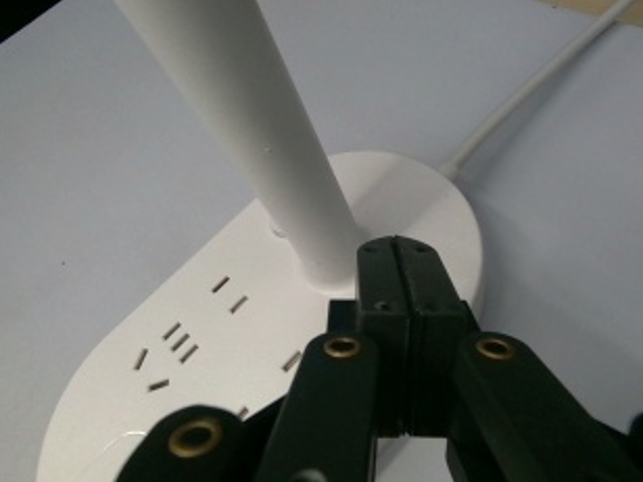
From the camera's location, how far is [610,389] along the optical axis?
0.14 m

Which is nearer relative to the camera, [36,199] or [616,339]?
[616,339]

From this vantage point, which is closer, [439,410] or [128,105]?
[439,410]

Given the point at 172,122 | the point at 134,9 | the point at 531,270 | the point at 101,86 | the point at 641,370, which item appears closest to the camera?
the point at 134,9

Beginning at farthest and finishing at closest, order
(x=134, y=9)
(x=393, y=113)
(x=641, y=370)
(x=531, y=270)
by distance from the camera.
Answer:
(x=393, y=113) → (x=531, y=270) → (x=641, y=370) → (x=134, y=9)

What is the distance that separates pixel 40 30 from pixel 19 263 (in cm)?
26.0

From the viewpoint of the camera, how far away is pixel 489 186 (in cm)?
19.4

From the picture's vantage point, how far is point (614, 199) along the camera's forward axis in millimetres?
172

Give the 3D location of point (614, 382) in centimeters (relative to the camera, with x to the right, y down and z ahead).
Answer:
(9.6, 4.7, 14.3)

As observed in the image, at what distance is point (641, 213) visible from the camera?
0.546 ft

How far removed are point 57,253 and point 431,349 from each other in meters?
0.25

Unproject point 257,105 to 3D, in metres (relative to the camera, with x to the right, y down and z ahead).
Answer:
(-0.013, -0.028, 0.094)

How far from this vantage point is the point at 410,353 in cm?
7.7

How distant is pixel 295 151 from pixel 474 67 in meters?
0.16

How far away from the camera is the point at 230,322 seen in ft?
0.54

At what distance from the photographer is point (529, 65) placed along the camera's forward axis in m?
0.22

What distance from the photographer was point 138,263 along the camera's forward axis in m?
0.23

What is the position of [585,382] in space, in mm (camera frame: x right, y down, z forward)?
(88, 47, 145)

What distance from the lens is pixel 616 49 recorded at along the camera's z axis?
207 mm

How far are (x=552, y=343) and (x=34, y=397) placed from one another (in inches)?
8.85

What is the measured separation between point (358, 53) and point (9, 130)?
0.26m

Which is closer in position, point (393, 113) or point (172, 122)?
point (393, 113)

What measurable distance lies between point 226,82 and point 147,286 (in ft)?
0.53
